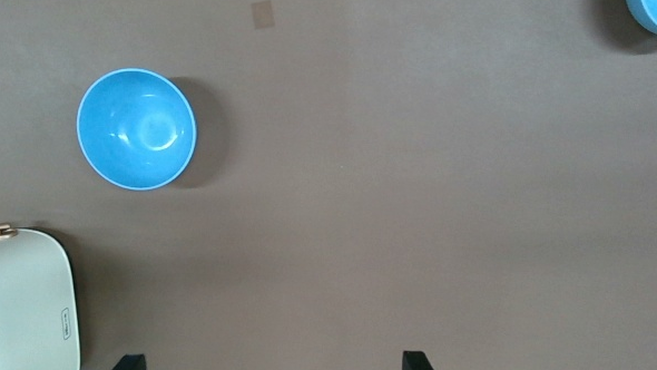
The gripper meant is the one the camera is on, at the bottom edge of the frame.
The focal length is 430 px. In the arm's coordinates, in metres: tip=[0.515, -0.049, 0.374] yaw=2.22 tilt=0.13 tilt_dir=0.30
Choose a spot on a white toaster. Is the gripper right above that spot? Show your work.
White toaster: pixel (11, 337)
Where the gripper would land: (309, 183)
Offset right in the picture ≈ -0.312 m
Offset up in the picture ≈ -0.137 m
Picture right, in the arm's axes = (cos(yaw), sin(yaw)) = (cos(2.22), sin(2.22)) = (-0.605, 0.797)
Picture up, in the arm's axes = (-sin(yaw), cos(yaw)) = (-0.797, -0.605)
Move = offset right · picture right + offset up · picture up = -0.312 · (-0.605, 0.797) + (-0.137) · (-0.797, -0.605) = (0.298, -0.166) m
Target = tip + move = (0.515, -0.049) + (0.298, -0.166) = (0.813, -0.215) m
Distance to move = √(0.298² + (-0.166)²) = 0.341 m
Lined up (within 0.02 m)? 0.341 ≥ 0.02, so no
